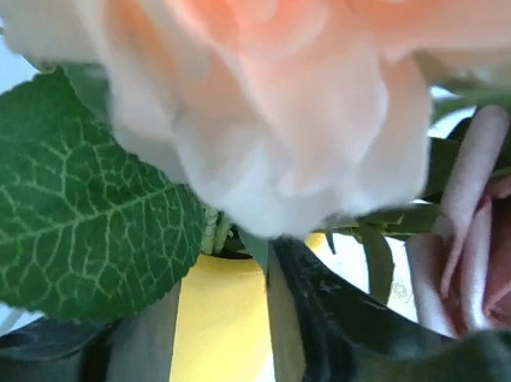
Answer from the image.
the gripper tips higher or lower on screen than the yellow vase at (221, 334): higher
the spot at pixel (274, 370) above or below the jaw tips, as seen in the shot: below
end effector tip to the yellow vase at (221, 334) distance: 0.08 meters
